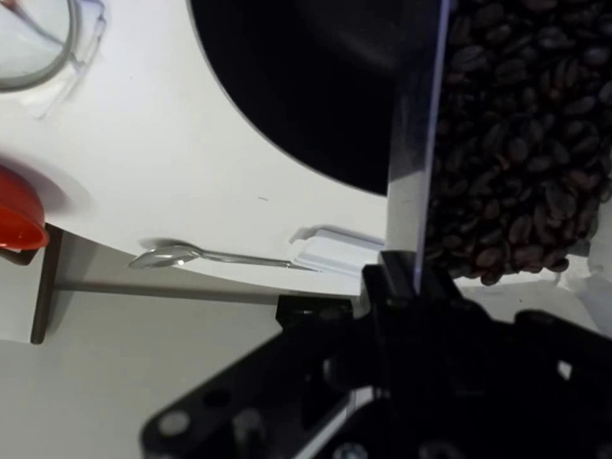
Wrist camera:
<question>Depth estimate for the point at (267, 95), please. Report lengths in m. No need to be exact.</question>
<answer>0.25 meters</answer>
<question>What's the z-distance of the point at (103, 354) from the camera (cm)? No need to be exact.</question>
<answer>156 centimeters</answer>
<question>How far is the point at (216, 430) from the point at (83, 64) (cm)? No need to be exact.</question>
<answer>35 centimeters</answer>
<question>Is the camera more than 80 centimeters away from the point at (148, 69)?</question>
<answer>no</answer>
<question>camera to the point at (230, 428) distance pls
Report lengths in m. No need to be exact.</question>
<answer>0.08 meters</answer>
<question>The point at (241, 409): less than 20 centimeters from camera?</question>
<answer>yes</answer>
